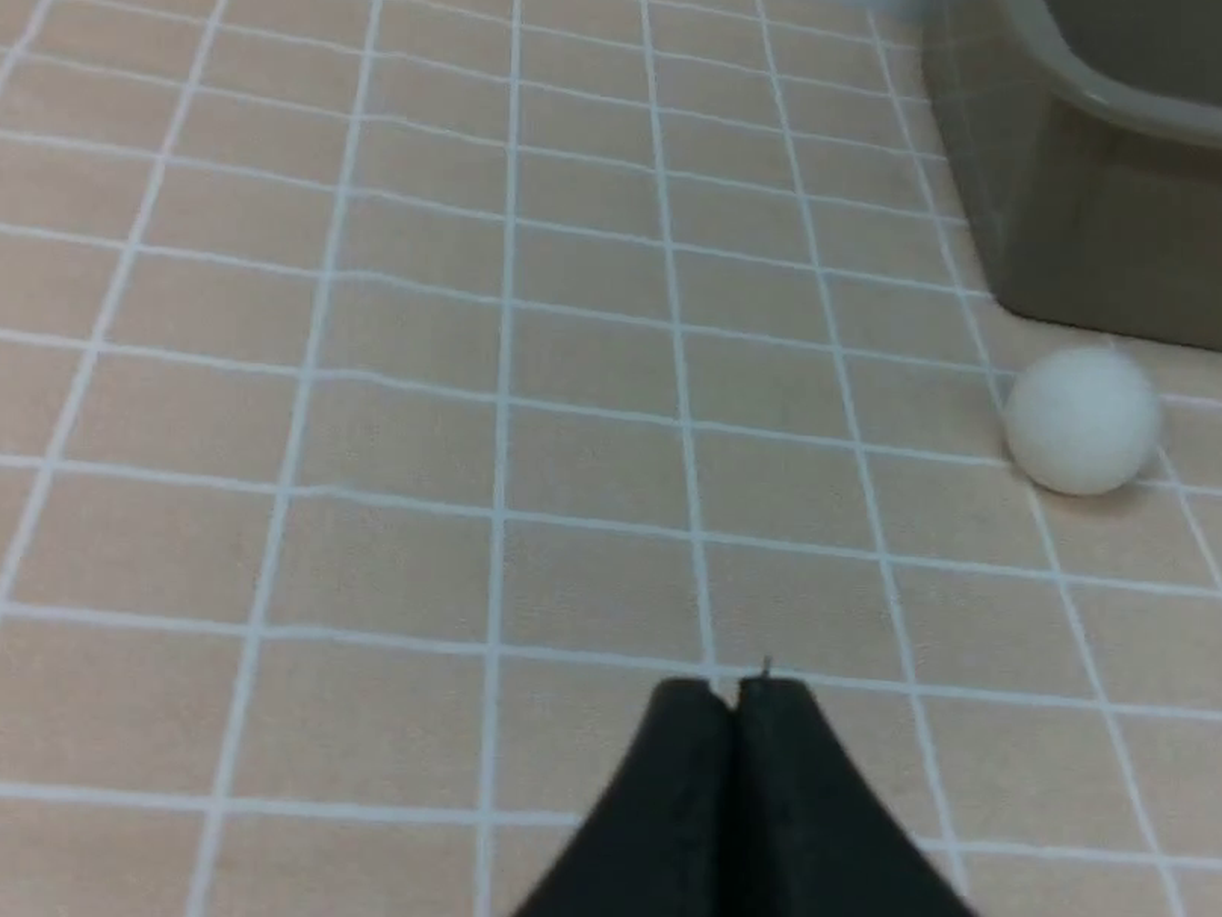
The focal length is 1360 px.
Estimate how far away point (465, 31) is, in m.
0.471
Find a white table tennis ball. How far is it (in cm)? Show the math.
Position in the image: (1083, 406)
Endpoints: (1003, 420), (1160, 420)
Size in the image = 1160 - 1003 = 157 px
True size: about 3.9 cm
Depth = focal length * true size / size in the image = 1360 * 3.9 / 157 = 33.8 cm
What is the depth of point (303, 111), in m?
0.412
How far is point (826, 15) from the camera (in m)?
0.555
